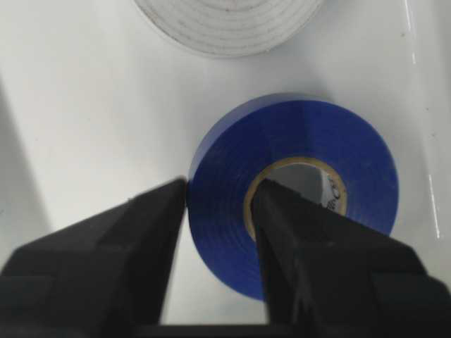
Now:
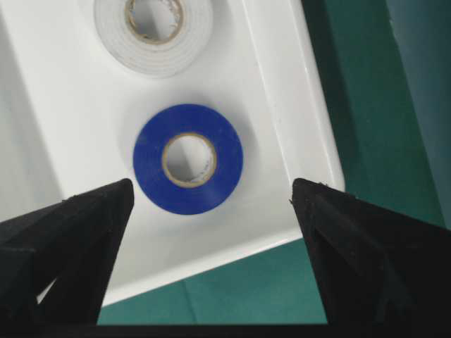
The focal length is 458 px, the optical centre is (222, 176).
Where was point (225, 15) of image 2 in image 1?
out of view
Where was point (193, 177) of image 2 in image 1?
hidden
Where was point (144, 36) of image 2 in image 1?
out of view
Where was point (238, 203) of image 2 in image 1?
hidden
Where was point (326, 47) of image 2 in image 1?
out of view
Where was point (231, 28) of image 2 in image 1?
out of view
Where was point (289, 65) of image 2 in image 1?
out of view
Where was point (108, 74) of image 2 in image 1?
[140, 47]
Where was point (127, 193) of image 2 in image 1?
on the gripper
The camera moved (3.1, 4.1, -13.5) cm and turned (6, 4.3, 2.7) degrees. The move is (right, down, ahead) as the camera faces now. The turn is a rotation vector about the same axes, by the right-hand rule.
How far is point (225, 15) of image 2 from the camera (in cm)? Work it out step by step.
In image 1: out of view, so can't triangulate
Estimated depth ≈ 32.3 cm
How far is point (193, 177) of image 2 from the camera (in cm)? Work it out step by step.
In image 1: hidden, so can't triangulate
Estimated depth ≈ 31.8 cm
